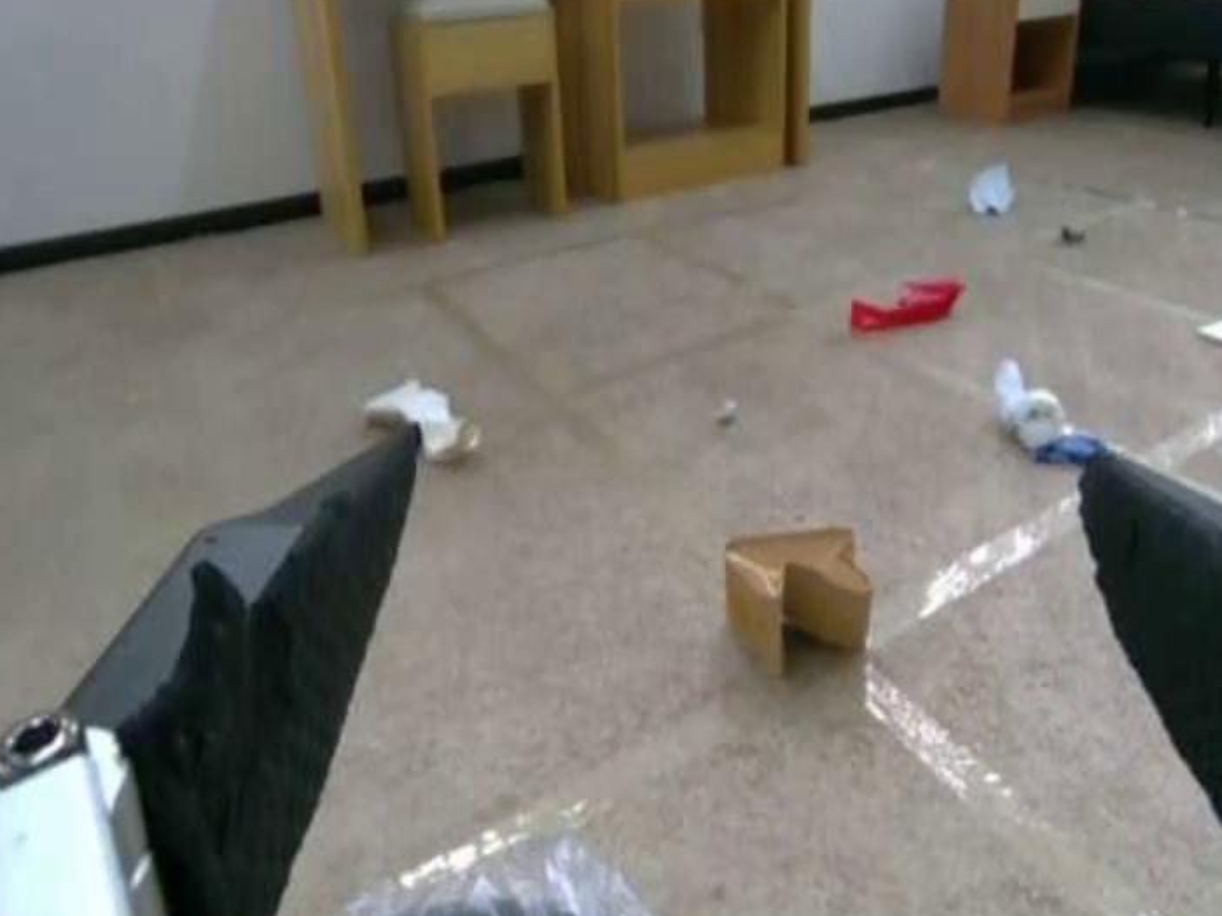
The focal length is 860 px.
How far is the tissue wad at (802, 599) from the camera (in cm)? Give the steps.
True size ≈ 14.3 cm
Edges: (726, 609), (872, 591)
Apparent size = √((872 − 726)² + (609 − 591)²) = 147 px
Distance = focal length × true size / apparent size = 860 × 14.3 / 147 = 83.7 cm
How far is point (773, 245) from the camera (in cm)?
194.4
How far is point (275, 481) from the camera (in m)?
1.16
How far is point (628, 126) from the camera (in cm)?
274.0
